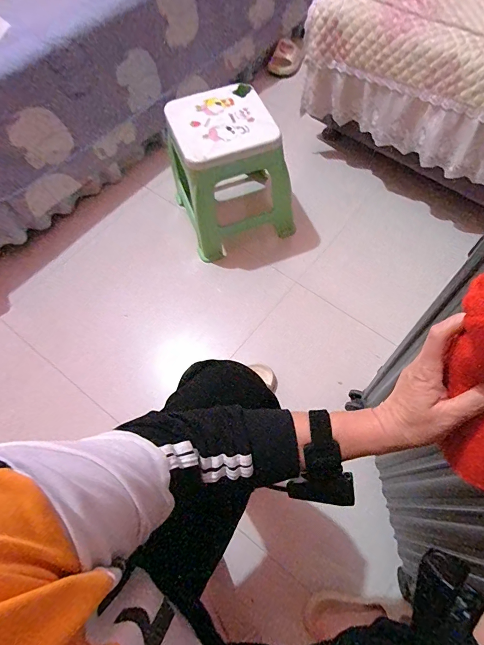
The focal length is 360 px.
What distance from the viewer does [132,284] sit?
107.3 cm

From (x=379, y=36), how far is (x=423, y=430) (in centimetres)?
99.7

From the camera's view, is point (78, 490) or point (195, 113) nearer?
point (78, 490)

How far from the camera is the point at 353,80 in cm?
99.2

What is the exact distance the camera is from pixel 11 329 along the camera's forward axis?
104.5 centimetres

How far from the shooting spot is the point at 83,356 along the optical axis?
105.3cm

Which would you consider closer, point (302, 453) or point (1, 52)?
point (302, 453)

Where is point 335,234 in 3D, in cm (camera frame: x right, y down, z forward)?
(29.5, -26.2, 109.0)

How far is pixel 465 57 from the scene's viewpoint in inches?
30.86

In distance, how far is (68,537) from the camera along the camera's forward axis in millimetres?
194

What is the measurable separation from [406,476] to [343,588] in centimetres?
29.9

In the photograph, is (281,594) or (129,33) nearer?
(281,594)

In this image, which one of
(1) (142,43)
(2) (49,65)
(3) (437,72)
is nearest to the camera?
(3) (437,72)

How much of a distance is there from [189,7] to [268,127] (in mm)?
531

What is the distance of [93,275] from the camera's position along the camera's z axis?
42.98 inches

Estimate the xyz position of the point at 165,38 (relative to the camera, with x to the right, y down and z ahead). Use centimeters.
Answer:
(-20.1, -77.7, 106.4)

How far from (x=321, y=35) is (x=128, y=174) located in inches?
27.77

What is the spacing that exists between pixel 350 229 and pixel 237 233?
1.163 feet

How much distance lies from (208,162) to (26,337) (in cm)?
68.3

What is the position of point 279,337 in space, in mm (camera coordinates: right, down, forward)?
(109, 47, 969)

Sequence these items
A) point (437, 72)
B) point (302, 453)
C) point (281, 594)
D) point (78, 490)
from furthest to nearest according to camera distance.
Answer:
point (437, 72)
point (281, 594)
point (302, 453)
point (78, 490)

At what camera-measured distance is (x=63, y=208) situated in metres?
1.16

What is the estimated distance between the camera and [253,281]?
103.9cm
